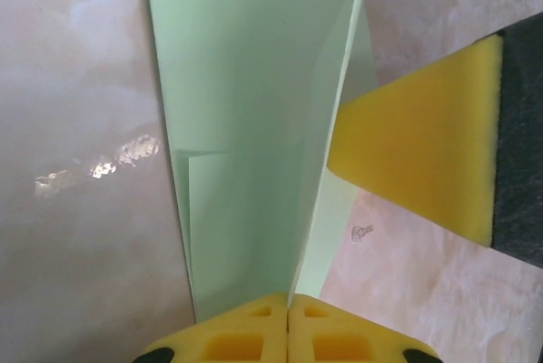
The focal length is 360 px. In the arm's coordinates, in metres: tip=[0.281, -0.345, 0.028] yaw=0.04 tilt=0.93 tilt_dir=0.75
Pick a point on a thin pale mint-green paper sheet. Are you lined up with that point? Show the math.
Thin pale mint-green paper sheet: pixel (254, 33)
Spot straight below the gripper: (258, 303)
Error right in the picture ~ -0.005 m
Error up in the picture ~ 0.078 m
Picture right, in the arm's axes = (cos(yaw), sin(yaw)) = (cos(0.04), sin(0.04)) = (0.999, 0.040)
Picture up, in the arm's axes = (-sin(yaw), cos(yaw)) = (-0.040, 0.999)
Move = error right * picture right + error up * picture up = -0.005 * (0.999, 0.040) + 0.078 * (-0.040, 0.999) = (-0.008, 0.078) m
Goal = tip + move = (0.281, -0.345) + (-0.008, 0.078) = (0.273, -0.267) m
Length of the move = sqrt((-0.008)**2 + 0.078**2) = 0.078 m
Lined up (within 0.02 m)? 0.078 >= 0.02, so no
